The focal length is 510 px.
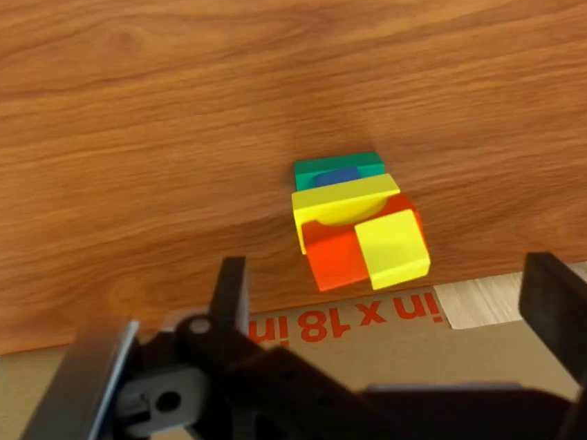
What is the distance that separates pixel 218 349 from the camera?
0.346ft

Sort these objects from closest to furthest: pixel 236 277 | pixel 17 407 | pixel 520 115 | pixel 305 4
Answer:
pixel 236 277, pixel 305 4, pixel 520 115, pixel 17 407

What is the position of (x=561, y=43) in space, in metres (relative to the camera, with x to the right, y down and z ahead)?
(0.187, -0.123, 0.349)

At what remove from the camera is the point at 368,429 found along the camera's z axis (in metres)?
0.075

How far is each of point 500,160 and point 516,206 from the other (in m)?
0.044

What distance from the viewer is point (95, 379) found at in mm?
96

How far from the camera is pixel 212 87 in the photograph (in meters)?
0.355

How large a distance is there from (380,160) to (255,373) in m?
0.289

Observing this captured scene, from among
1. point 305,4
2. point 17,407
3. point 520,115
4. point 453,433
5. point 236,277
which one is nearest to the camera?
point 453,433

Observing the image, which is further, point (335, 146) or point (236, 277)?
point (335, 146)

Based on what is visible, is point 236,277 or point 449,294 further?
point 449,294

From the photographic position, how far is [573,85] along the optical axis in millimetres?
361

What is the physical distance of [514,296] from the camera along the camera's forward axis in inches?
16.41

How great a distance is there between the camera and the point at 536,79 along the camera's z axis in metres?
0.359

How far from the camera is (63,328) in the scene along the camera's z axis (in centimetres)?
43.6

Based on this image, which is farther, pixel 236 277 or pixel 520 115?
pixel 520 115

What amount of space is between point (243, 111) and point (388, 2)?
0.402ft

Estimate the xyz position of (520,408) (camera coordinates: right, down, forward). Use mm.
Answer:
(41, 34, 91)

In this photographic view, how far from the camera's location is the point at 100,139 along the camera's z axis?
1.207 feet

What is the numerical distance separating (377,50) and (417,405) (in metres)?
0.298

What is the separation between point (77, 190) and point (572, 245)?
398 mm

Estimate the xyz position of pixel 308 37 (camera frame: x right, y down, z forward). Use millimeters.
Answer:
(10, -124, 343)

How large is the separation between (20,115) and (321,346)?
0.926ft
